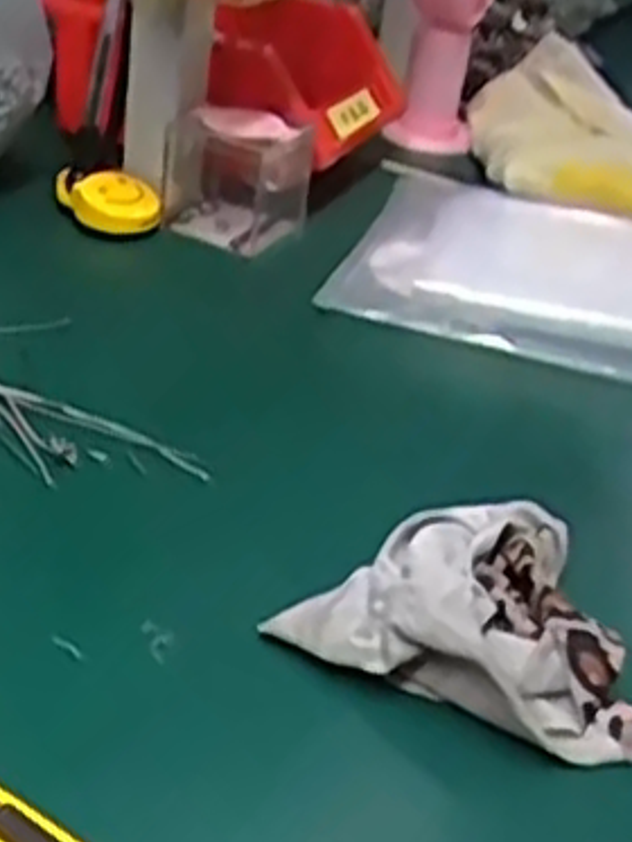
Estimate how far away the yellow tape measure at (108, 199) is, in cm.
67.2
